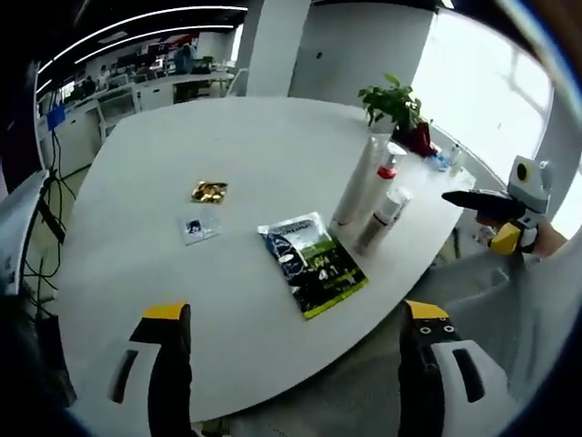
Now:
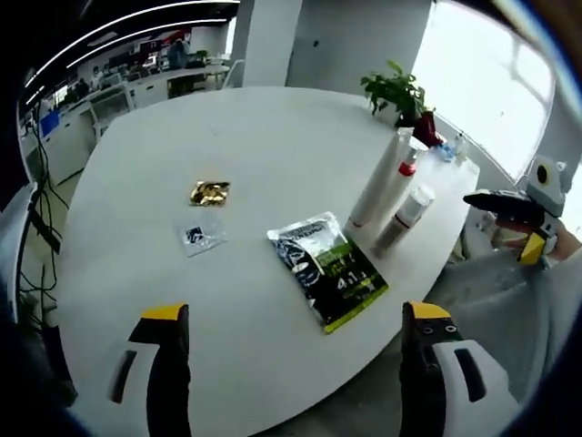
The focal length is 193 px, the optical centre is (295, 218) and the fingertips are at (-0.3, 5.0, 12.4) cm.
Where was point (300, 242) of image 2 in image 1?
[287, 237]
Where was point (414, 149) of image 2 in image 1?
[392, 154]
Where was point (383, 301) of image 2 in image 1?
[363, 294]
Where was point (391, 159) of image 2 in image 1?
[367, 162]
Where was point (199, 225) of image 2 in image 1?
[198, 218]
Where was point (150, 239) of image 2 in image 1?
[152, 230]
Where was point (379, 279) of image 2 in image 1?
[360, 273]
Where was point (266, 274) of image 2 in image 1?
[256, 265]
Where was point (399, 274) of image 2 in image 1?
[380, 271]
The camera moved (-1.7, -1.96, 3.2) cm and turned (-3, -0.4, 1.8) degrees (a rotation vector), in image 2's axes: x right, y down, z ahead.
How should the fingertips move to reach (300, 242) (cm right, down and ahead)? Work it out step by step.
Match in image 1: (287, 237)
Lens distortion: small
Corrected for the turn = (287, 237) rotated by (3, 0.4, -1.8) degrees = (289, 227)
Parallax in y = 227 − 242 = -15 px
Pixels from centre = 227 − 218 = 9 px
Depth = (focal length × move down − pixels from centre × move ahead) / parallax = (193 × (-1.96) − 9 × 3.2) / (-15) = (-378.28 − 28.8) / (-15) = -407.08 / (-15) = 27.1 cm
Right of the camera = (x − centre x) × depth / focal length = (300 − 295) × 27.1 / 193 = 0.7 cm
Down from the camera = (y − centre y) × depth / focal length = (242 − 218) × 27.1 / 193 = 3.4 cm
From the fingertips = (right, down, depth) − fingertips = (0.7, 3.4, 27.1) − (-0.3, 5.0, 12.4) = (1.0, -1.6, 14.7) cm
Between the fingers? no
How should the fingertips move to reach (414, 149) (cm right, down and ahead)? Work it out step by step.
Match in image 1: (392, 154)
Lens distortion: too large to triangulate
Depth ≈ 21.3 cm
Right of the camera ≈ 16.1 cm
Down from the camera ≈ -9.3 cm
From the fingertips = (right, down, depth) − fingertips = (16.1, -9.3, 21.3) − (-0.3, 5.0, 12.4) = (16.4, -14.3, 8.9) cm
Between the fingers? no
